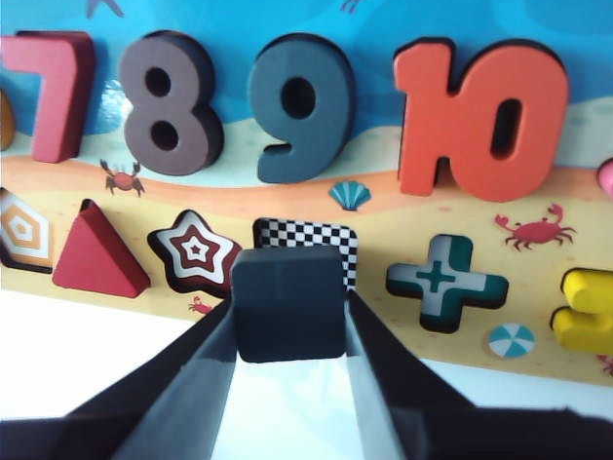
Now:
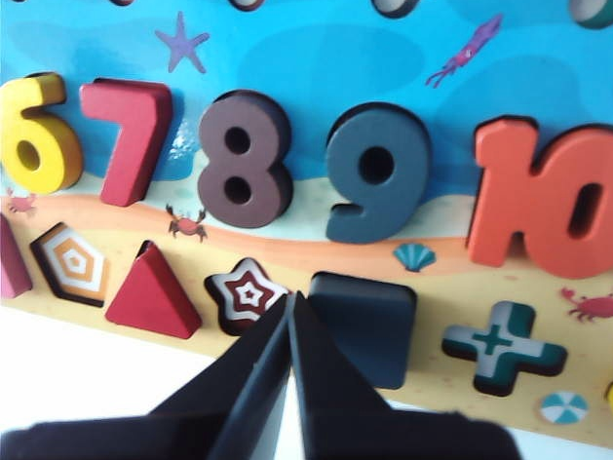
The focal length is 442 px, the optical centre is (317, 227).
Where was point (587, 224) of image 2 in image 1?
[511, 143]
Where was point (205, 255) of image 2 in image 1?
[145, 211]
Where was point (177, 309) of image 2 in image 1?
[122, 268]
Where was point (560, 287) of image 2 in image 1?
[494, 214]
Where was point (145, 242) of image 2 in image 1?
[85, 201]
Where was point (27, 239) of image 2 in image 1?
out of view
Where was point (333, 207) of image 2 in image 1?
[265, 149]
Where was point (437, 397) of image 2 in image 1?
hidden
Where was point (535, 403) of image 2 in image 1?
[482, 338]
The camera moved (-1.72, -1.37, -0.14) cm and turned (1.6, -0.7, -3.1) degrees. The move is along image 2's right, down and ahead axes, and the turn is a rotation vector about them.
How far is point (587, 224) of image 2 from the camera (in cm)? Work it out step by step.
Match in image 1: (511, 143)
Lens distortion: small
With the camera's turn undone = (511, 143) rotated by (-1.6, 0.7, 3.1) degrees = (521, 166)
Disparity in x = 521 - 587 = -66 px
Pixels from centre = 521 - 317 = 204 px
Depth = (focal length * move right - pixels from centre * move ahead) / disparity = (442 * (-1.72) - 204 * (-0.14)) / (-66) = (-760.24 - (-28.56)) / (-66) = -731.68 / (-66) = 11.1 cm
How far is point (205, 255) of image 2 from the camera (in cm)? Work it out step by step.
Match in image 1: (145, 211)
Lens distortion: small
With the camera's turn undone = (145, 211) rotated by (-1.6, 0.7, 3.1) degrees = (152, 214)
Disparity in x = 152 - 205 = -53 px
Pixels from centre = 152 - 317 = -165 px
Depth = (focal length * move right - pixels from centre * move ahead) / disparity = (442 * (-1.72) - (-165) * (-0.14)) / (-53) = (-760.24 - 23.1) / (-53) = -783.34 / (-53) = 14.8 cm
